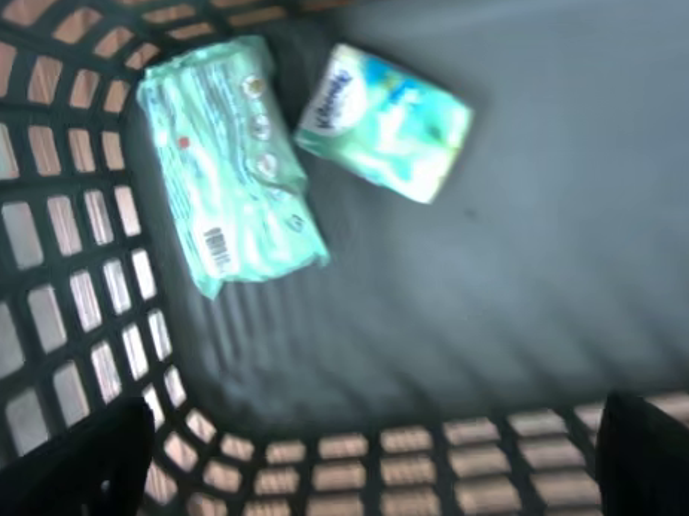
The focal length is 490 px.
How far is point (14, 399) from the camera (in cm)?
17.7
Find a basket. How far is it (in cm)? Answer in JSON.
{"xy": [15, 278], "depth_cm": 18.5}
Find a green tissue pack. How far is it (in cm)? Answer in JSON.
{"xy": [384, 118], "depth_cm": 23.2}
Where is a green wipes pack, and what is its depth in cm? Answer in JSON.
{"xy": [231, 158], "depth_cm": 24.5}
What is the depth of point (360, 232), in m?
0.273
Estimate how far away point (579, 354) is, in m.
0.275
